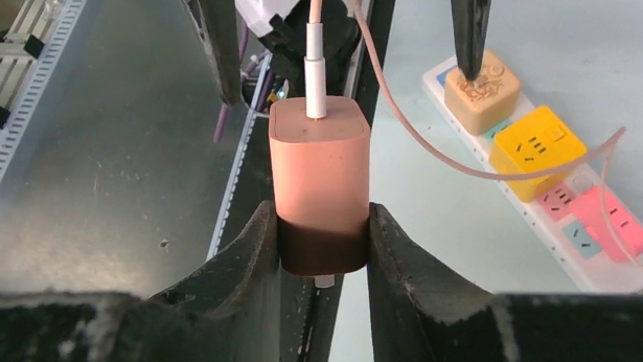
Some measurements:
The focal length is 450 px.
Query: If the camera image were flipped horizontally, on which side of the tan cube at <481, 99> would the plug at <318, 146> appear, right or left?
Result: right
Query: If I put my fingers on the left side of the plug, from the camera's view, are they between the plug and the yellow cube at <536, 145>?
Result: no
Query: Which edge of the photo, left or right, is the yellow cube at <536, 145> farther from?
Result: left
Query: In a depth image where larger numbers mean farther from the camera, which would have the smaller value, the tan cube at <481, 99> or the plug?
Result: the plug
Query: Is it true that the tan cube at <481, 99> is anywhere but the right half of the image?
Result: no
